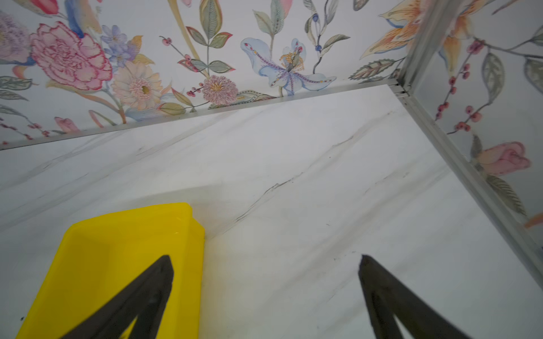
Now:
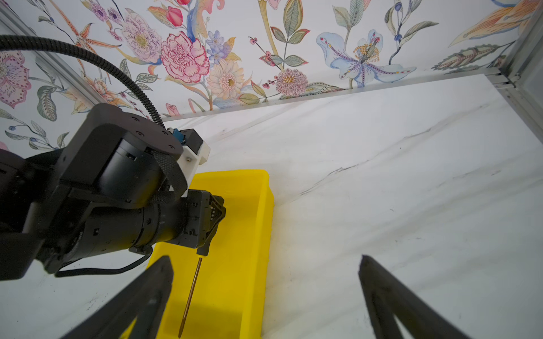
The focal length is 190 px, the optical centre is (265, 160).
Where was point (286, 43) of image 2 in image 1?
[207, 47]
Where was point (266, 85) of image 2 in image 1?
[191, 93]
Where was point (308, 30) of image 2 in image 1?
[230, 34]
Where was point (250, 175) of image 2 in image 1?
[168, 211]
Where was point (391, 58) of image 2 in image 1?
[314, 68]
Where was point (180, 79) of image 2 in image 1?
[71, 86]
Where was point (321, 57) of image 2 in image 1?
[249, 64]
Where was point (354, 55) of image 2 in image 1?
[281, 63]
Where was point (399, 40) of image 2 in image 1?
[319, 50]
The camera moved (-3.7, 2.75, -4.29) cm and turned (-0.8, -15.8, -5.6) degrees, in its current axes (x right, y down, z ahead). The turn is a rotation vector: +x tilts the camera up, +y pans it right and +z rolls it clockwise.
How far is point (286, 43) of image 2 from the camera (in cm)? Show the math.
Same point in image 1: (207, 47)
Lens distortion: small, but non-square pixels can throw off triangulation
Depth ≈ 46.0 cm
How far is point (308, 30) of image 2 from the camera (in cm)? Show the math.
Same point in image 1: (230, 34)
Lens distortion: small, but non-square pixels can throw off triangulation
Depth ≈ 43.1 cm
